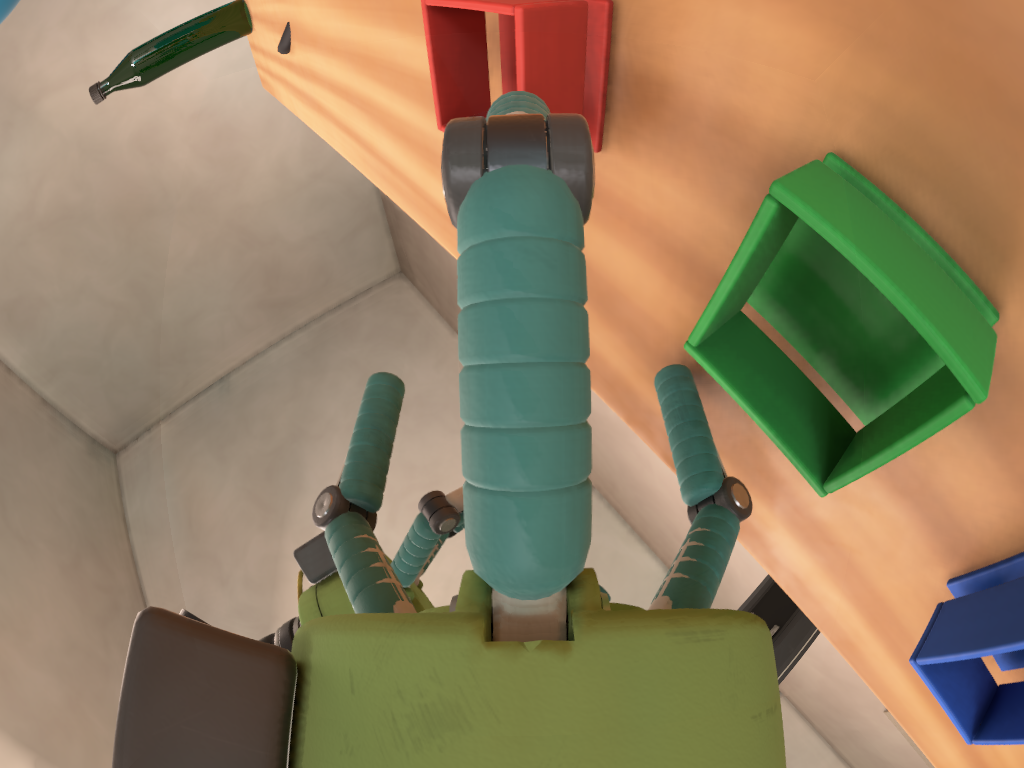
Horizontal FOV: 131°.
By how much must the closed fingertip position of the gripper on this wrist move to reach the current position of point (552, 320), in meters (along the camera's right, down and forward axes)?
(-0.001, 0.015, -0.090)

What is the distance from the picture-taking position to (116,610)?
5.719ft

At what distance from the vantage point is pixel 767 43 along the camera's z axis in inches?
2.53

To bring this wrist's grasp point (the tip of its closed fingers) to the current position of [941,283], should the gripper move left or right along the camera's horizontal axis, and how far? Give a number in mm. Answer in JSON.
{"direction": "right", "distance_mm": 70}

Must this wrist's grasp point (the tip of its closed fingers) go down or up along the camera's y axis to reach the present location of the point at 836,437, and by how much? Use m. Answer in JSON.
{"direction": "down", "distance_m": 0.034}

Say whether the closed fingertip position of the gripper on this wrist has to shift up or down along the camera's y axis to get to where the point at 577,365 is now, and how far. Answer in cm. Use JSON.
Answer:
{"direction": "down", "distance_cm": 1.9}

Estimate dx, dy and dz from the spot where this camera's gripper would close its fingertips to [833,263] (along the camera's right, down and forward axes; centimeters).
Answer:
(6.8, -0.6, -5.0)

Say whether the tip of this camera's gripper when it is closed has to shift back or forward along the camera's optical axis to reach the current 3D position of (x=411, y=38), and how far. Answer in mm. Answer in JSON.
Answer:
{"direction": "forward", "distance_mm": 38}

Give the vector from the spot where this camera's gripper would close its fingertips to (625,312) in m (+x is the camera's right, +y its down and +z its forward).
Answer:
(0.039, -0.006, 0.035)

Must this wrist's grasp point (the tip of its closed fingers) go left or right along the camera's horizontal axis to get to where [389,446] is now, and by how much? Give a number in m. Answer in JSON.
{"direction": "left", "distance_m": 0.043}

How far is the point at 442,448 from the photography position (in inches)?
107.56

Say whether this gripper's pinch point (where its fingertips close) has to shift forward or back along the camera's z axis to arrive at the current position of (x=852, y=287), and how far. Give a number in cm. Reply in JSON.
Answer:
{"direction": "back", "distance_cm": 5.2}

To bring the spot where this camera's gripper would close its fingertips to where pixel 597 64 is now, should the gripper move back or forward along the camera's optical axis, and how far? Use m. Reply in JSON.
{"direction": "back", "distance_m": 0.029}

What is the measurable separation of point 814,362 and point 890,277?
0.06m

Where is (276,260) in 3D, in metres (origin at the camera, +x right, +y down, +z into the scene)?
(-1.662, -0.872, 2.786)

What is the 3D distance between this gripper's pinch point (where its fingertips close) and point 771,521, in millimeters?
125

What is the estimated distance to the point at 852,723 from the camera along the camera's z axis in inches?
50.48

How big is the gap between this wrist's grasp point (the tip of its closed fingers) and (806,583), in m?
0.16

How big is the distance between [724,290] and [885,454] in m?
0.05

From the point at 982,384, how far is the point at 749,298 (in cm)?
7.2
